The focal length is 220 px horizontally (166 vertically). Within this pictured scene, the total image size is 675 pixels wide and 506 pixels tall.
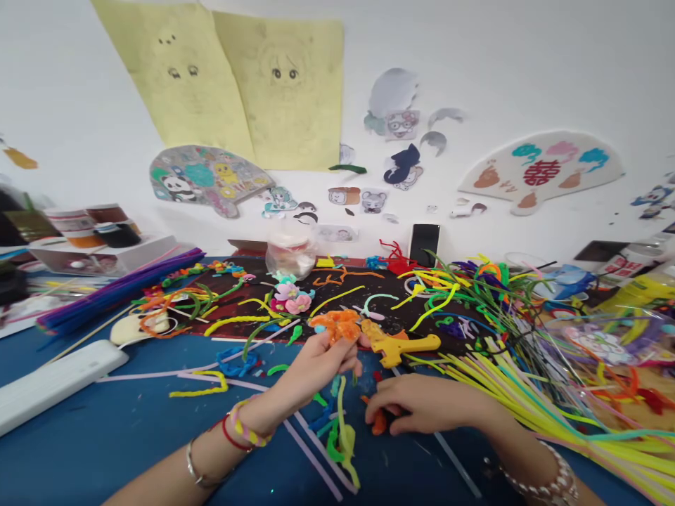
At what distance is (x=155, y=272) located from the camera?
521 millimetres

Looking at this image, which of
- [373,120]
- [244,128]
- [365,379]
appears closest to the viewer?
[365,379]

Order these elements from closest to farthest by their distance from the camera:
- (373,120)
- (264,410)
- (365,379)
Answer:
(264,410) → (365,379) → (373,120)

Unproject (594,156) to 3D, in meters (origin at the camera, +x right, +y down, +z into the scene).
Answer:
(0.545, -0.270, 0.445)

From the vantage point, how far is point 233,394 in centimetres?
31.3

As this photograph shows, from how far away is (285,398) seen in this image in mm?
208

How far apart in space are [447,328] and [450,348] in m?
0.049

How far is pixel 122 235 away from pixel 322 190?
511mm

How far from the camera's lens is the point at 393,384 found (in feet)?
0.843

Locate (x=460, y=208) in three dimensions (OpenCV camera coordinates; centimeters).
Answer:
(31.7, -15.1, 55.4)

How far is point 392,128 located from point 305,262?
412 millimetres

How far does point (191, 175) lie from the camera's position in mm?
592

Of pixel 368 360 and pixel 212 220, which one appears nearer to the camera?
pixel 368 360

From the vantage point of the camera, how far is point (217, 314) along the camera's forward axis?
45.5cm

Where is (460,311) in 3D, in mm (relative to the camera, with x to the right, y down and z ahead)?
(267, 167, 457)

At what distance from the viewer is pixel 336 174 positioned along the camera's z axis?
0.540m

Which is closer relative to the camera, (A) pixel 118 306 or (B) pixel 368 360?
(B) pixel 368 360

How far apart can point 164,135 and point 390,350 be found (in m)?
0.753

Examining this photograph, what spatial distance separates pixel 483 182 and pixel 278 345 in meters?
0.629

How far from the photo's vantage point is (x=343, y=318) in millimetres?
248

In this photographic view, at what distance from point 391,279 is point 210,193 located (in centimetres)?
56.1

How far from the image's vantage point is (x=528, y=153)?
45.4 centimetres
